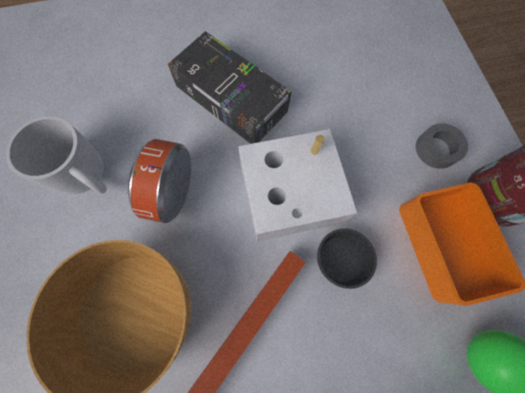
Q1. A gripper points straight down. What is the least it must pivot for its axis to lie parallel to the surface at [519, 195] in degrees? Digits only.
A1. 0

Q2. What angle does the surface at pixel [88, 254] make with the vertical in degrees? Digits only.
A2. 5

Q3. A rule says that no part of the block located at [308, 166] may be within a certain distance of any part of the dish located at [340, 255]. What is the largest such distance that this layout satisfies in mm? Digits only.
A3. 8

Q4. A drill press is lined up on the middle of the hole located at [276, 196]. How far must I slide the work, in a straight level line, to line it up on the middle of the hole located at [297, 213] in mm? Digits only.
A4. 26

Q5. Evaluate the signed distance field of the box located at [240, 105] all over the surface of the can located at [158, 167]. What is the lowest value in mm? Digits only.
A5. 65

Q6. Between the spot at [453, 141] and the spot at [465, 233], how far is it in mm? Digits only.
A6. 112

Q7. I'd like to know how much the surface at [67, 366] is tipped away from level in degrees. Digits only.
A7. 82

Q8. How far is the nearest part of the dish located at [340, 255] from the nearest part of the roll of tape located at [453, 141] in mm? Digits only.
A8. 131

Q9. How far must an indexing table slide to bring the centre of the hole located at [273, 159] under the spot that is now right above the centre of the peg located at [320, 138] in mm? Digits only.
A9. 44

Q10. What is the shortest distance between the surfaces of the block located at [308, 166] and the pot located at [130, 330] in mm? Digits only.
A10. 81

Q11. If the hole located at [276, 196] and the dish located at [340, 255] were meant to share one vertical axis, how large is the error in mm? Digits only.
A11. 94

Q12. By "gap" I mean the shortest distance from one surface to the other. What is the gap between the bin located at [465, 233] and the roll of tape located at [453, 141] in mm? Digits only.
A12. 32

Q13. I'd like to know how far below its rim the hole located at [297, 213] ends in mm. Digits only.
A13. 9

